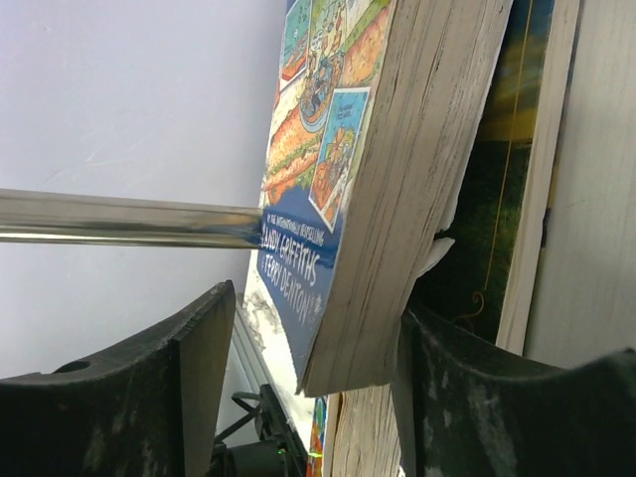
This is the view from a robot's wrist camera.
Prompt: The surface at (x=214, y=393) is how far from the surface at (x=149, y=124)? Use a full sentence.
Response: The direct distance between the surface at (x=149, y=124) and the surface at (x=214, y=393) works out to 18.1 in.

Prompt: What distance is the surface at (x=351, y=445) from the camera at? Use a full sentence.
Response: The surface at (x=351, y=445) lies at roughly 7.7 in from the camera.

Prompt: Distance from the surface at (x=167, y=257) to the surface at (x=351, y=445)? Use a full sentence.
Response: A string stretched from the surface at (x=351, y=445) to the surface at (x=167, y=257) would measure 17.8 in.

